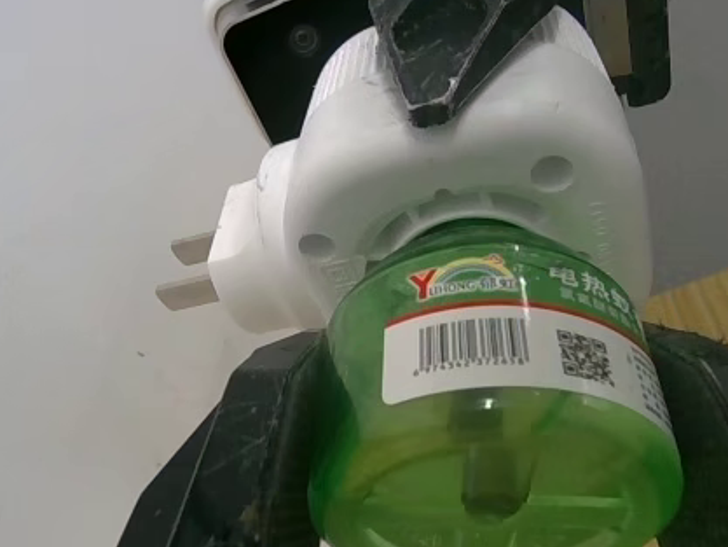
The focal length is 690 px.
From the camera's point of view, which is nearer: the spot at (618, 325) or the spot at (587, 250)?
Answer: the spot at (618, 325)
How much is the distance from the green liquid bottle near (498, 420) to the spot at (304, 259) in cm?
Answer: ~4.5 cm
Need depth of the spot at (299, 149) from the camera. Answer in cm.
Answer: ~10.3 cm
